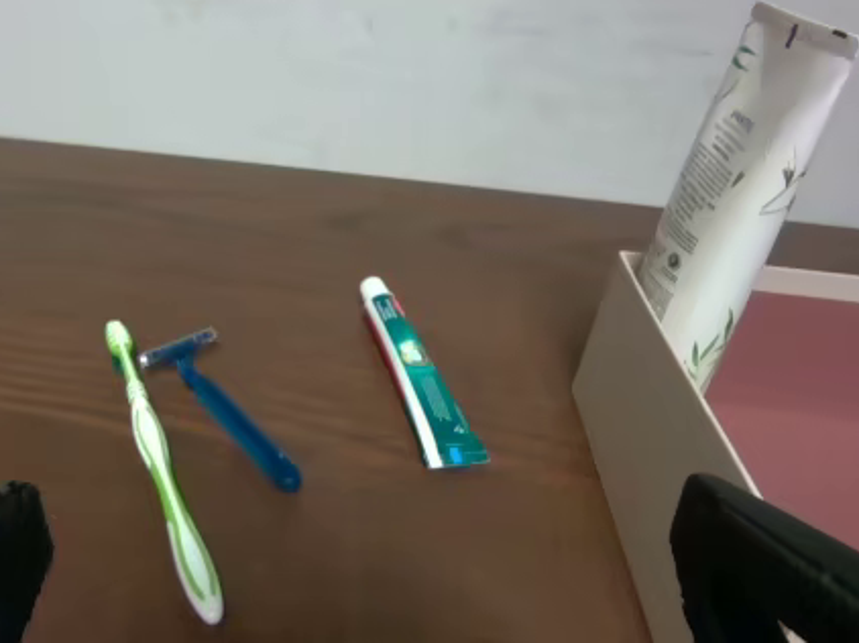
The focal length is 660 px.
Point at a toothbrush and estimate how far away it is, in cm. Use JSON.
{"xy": [192, 562], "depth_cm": 25.4}
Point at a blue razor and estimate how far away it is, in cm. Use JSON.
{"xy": [174, 355], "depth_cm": 36.9}
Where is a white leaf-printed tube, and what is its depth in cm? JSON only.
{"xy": [794, 55], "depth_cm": 24.1}
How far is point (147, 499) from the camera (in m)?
0.291
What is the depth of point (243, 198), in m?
0.555
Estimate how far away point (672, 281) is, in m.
0.288
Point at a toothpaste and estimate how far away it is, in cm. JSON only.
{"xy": [446, 438], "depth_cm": 32.3}
